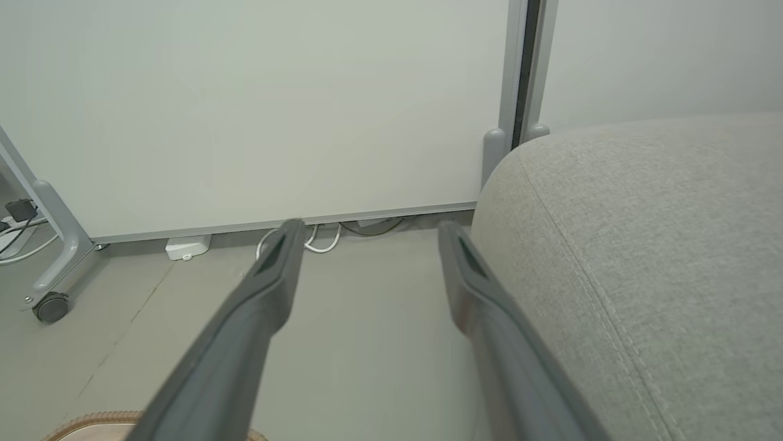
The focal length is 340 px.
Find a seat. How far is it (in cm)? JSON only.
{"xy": [682, 244], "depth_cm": 19.8}
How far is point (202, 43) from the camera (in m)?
0.549
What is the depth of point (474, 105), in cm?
60.6
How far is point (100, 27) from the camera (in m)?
0.532
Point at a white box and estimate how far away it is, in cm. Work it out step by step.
Position in the image: (187, 247)
Opposite edges: (165, 250), (208, 246)
Apparent span = sqrt((208 - 165)^2 + (250 - 246)^2) = 43 px
True span: about 10.0 cm
Depth = focal length * true span / apparent span = 340 * 10.0 / 43 = 79.1 cm
